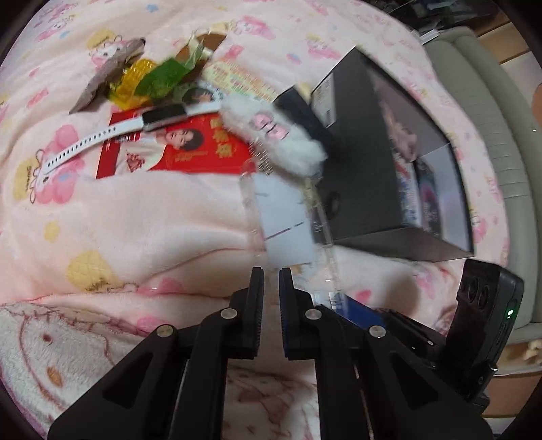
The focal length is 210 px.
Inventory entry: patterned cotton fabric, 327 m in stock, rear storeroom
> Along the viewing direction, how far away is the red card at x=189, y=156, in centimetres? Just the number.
16.6
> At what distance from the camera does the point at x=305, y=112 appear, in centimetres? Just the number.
16.4
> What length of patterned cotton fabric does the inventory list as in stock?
The inventory lists 327 m of patterned cotton fabric in stock.
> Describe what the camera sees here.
A black gripper reaches over a rumpled pale cloth printed with pink and yellow shapes. Beyond it lie a red item with a cartoon face, a fluffy white thing, some colorful bits and a slim tool with a white blade. A dark open box with a few things inside sits to the right.
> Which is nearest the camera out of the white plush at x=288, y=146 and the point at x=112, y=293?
point at x=112, y=293
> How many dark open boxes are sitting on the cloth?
Just one
